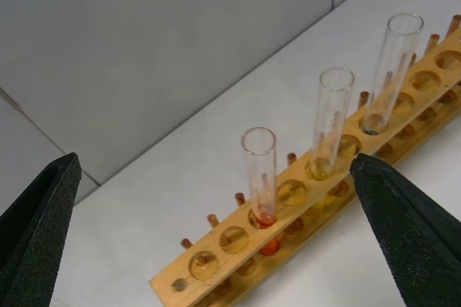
For the slowest grab of the tube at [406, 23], should the gripper parked at the right or left edge of the picture be used?
left
In a left-right mirrored copy of this photo, which side shows the tube, left or right?
left
